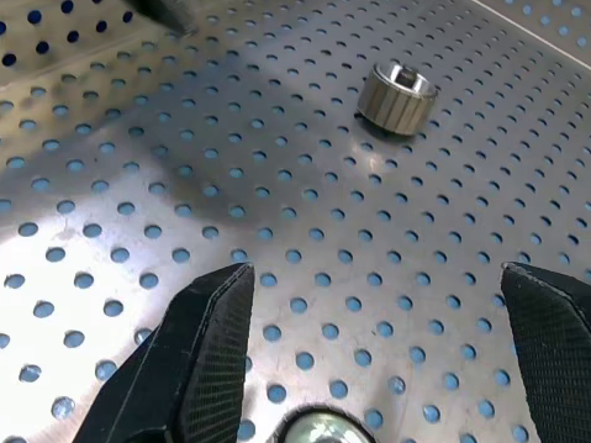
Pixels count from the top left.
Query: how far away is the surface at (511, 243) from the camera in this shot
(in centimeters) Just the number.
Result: 21.7
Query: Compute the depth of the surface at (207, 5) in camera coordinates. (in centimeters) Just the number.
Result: 28.0
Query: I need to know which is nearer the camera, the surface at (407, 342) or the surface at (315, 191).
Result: surface at (407, 342)
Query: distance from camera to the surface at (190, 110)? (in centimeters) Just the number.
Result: 22.6
